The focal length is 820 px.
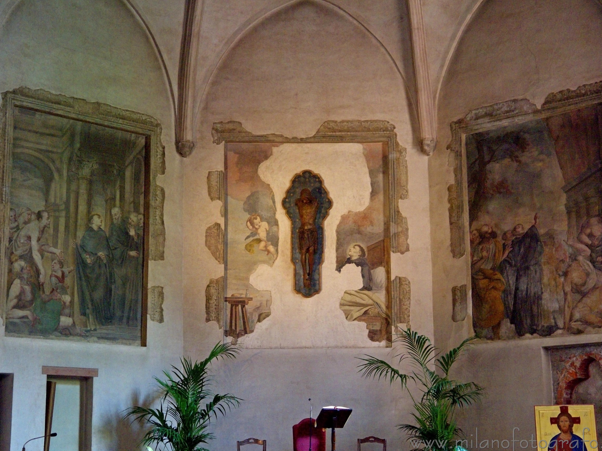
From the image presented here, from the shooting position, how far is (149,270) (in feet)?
44.7

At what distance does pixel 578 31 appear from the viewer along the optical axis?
13051 mm

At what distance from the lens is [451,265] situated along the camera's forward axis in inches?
546

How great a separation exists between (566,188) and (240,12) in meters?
6.42

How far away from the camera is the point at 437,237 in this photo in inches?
557

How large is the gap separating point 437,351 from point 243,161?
470cm

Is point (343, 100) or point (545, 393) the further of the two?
point (343, 100)

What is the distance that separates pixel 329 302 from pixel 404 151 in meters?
3.00

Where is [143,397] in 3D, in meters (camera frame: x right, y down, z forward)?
(-2.49, 2.72, 13.03)

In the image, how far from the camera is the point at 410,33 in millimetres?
14619

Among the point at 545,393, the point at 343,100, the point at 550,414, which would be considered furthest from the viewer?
the point at 343,100

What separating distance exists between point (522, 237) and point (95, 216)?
22.5ft

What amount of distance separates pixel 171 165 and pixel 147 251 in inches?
64.8

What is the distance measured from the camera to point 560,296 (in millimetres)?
12648

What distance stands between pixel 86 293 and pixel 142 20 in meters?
4.81

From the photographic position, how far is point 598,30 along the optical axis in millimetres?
12824

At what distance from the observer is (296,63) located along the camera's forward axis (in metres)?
14.9

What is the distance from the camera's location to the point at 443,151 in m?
14.4

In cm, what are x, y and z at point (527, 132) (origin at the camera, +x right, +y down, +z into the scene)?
(370, -152, 1348)

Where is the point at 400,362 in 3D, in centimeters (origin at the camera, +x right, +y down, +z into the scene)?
(165, 229, 1369)

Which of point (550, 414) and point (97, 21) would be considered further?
point (97, 21)

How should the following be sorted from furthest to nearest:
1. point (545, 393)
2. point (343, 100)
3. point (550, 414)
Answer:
point (343, 100) → point (545, 393) → point (550, 414)
